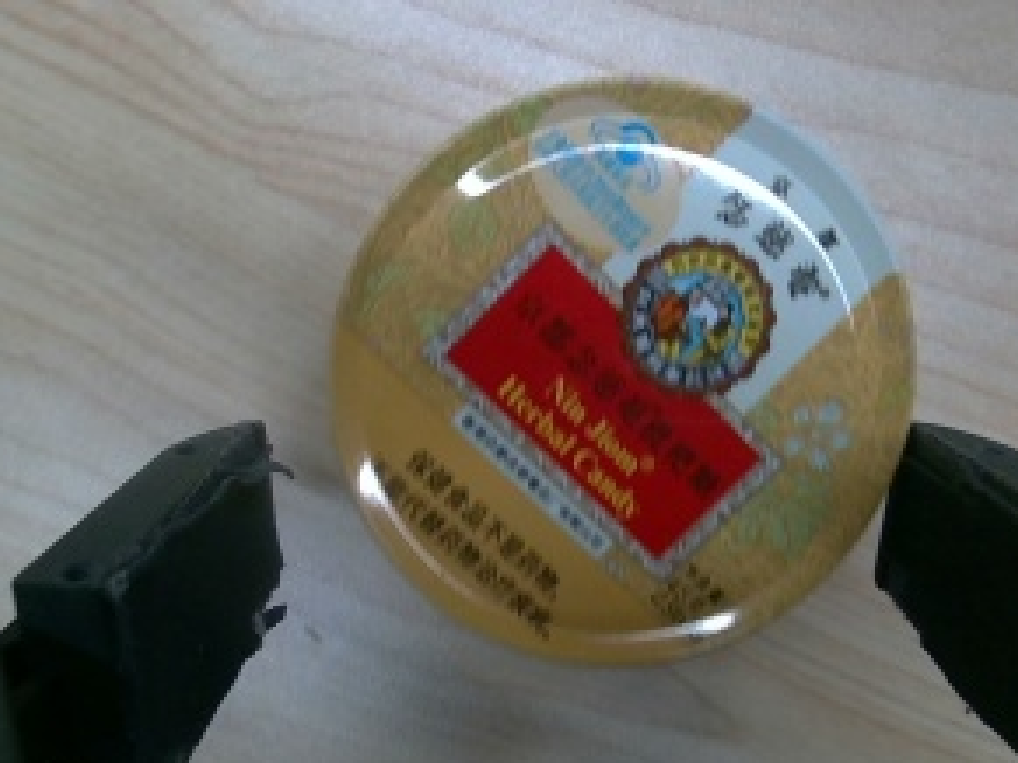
estimated width of the round candy tin at (624, 348): 6.3 cm
